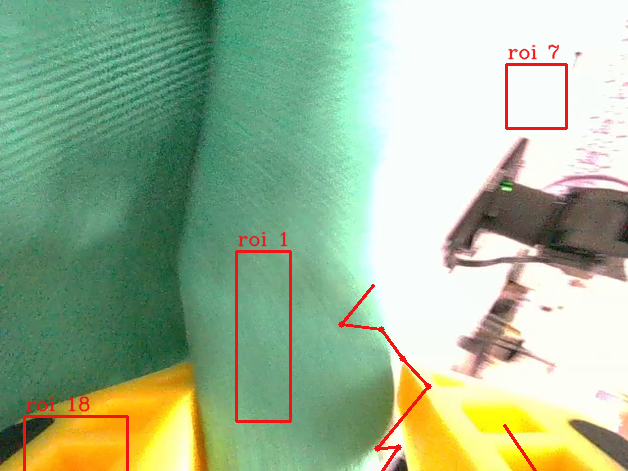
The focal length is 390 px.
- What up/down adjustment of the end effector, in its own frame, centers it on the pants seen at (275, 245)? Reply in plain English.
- Go 3.7 cm up.
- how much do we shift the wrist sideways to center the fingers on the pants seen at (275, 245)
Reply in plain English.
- Just about 0.7 cm to the left.
